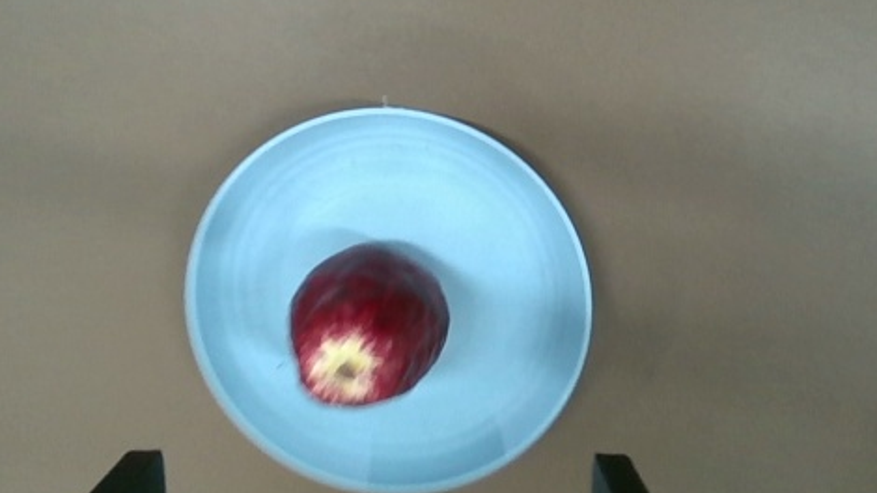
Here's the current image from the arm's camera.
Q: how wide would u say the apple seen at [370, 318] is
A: The width of the apple seen at [370, 318] is 7.3 cm.
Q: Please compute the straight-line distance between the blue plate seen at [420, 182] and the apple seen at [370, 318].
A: The segment joining the blue plate seen at [420, 182] and the apple seen at [370, 318] has a length of 8.6 cm.
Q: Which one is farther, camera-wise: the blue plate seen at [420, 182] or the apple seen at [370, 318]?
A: Given the blue plate seen at [420, 182] and the apple seen at [370, 318], the farther one from the lens is the blue plate.
